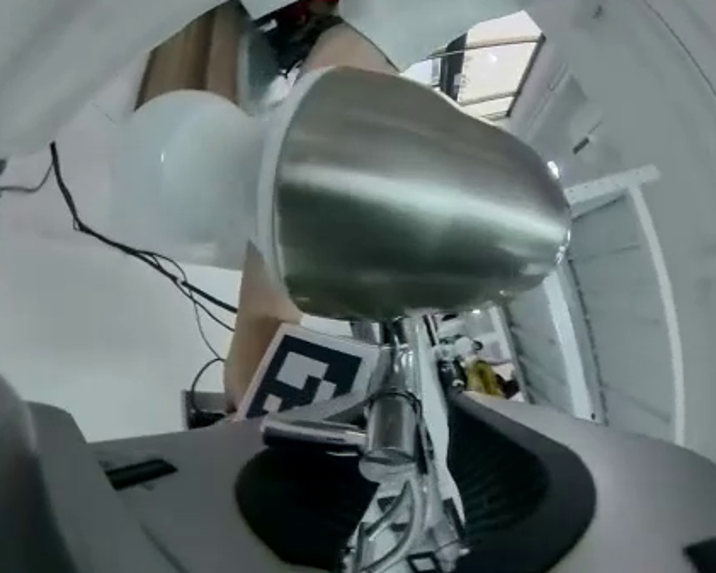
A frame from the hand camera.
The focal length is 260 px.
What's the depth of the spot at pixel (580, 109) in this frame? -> Close to 2.929m.
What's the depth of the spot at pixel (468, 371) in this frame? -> Close to 0.951m.
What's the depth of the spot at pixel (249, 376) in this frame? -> Close to 0.160m.
